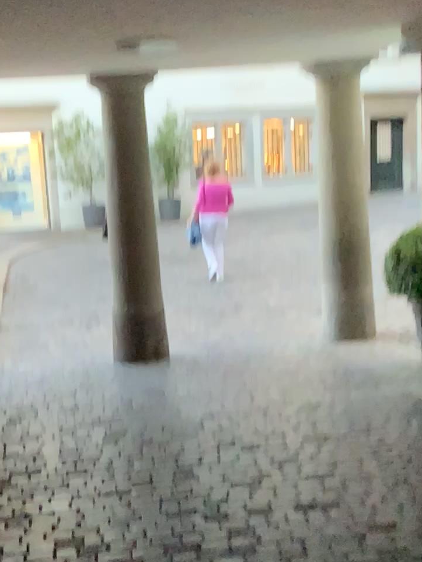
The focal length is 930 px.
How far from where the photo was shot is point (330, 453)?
4.22 m

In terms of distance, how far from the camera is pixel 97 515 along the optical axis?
3.62 m

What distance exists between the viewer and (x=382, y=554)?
3.15 metres

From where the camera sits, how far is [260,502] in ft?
12.1

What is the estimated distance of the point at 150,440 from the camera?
4.59m
